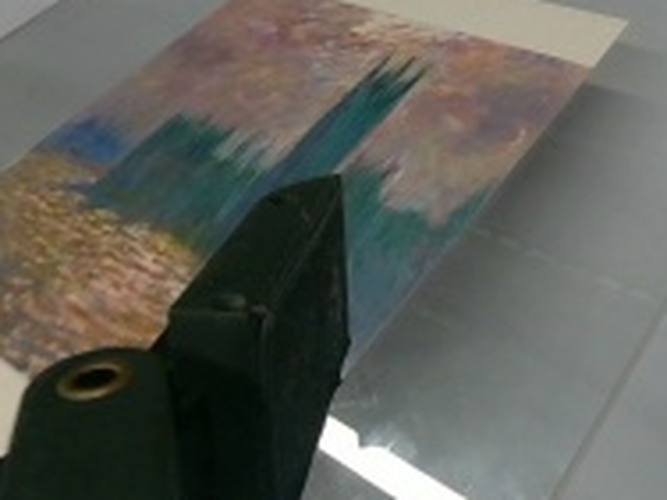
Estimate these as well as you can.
The surface at (665, 200) — depth?
A: 10.3 cm B: 19.4 cm
B
Which is closer to the camera if you compare the surface at (19, 168) and the surface at (154, 317)?
A: the surface at (154, 317) B: the surface at (19, 168)
A
Estimate how far from the lens the surface at (1, 306) is.
A: 12.5 cm B: 5.2 cm C: 8.1 cm D: 19.5 cm
D
